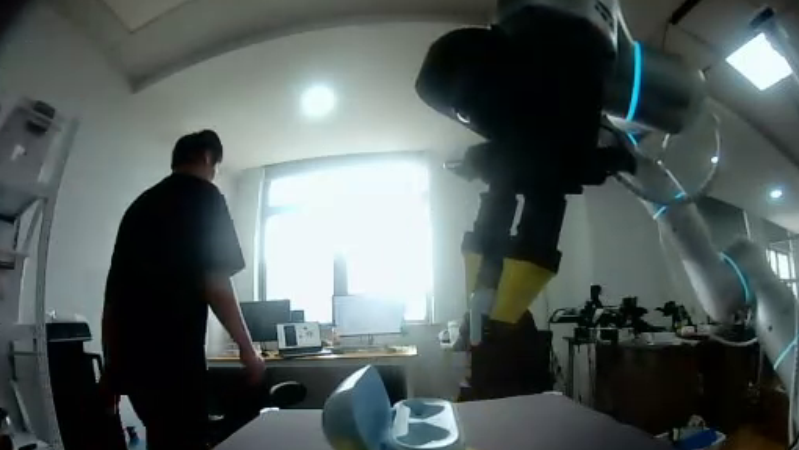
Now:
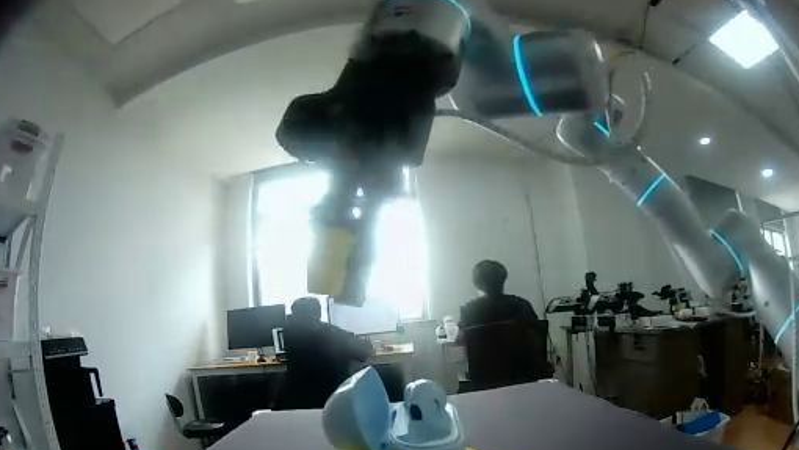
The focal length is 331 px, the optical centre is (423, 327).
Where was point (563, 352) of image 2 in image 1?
[564, 362]
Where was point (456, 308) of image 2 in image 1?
[460, 313]
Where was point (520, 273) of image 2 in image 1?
hidden
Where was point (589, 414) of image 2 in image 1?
[589, 426]
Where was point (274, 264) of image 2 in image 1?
[281, 259]
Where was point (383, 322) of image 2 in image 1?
[387, 323]
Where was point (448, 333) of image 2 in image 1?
[452, 338]
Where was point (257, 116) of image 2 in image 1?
[275, 110]
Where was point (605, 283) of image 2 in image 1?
[610, 296]
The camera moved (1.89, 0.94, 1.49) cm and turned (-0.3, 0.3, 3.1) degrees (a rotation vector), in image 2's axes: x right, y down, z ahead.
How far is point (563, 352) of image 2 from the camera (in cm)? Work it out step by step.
In image 1: (564, 362)
Lens distortion: too large to triangulate
Depth by eye ≈ 245.4 cm
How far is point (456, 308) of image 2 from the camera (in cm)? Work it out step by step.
In image 1: (460, 313)
Lens distortion: small
With the camera's turn undone = (460, 313) rotated by (0.3, -0.3, -3.1) degrees = (457, 309)
Shift in x = 457 − 456 = 1 px, too small to triangulate
Depth by eye ≈ 268.8 cm
